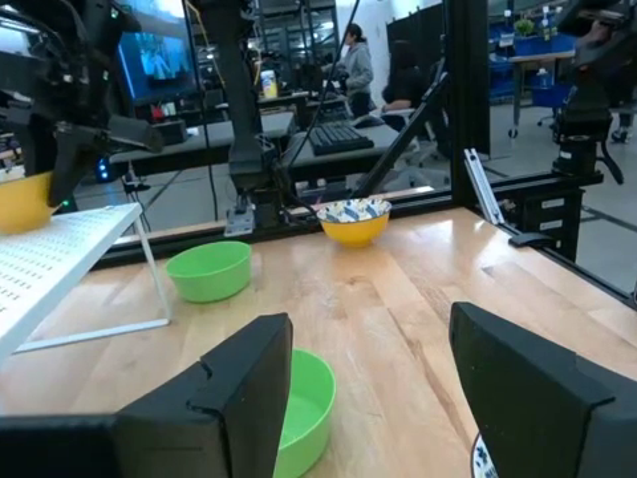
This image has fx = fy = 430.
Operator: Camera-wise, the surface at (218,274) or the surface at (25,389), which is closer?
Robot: surface at (25,389)
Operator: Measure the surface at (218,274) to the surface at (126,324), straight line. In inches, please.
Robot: 5.2
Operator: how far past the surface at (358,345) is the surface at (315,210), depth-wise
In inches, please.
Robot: 14.5
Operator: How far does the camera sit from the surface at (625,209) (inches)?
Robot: 95.7
